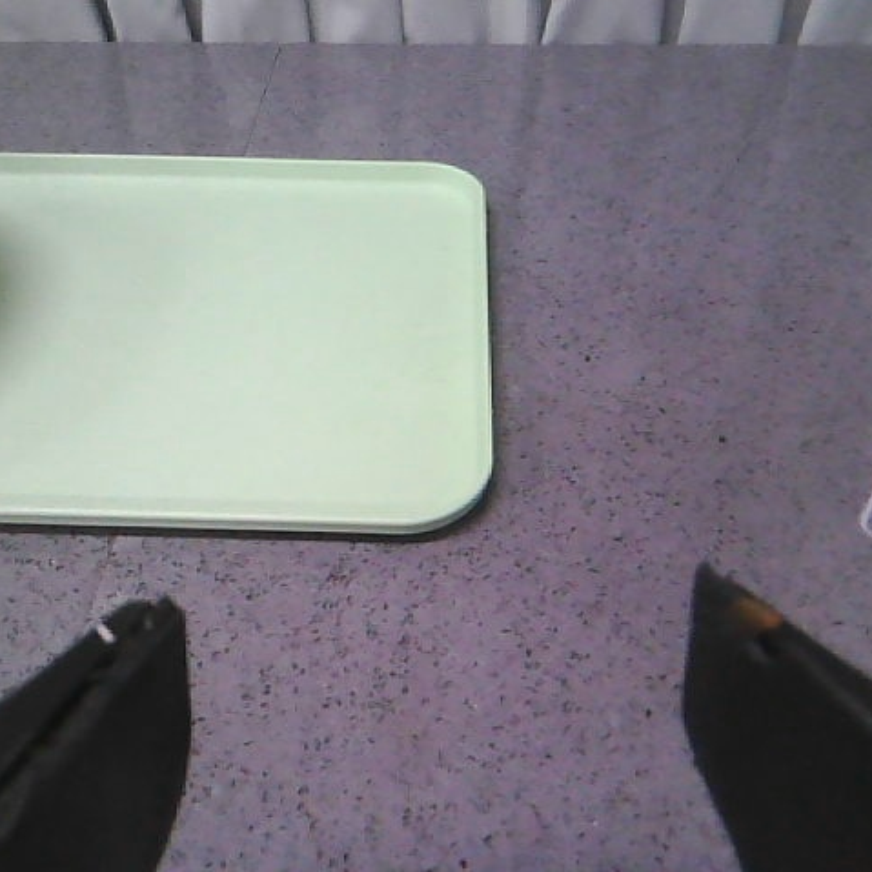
**Should a rope on the tray at (104, 339) be pulled leftwards to centre it in the frame?**
no

**For someone standing in front of the camera and facing it, is the tray at (104, 339) to their right or left?**
right

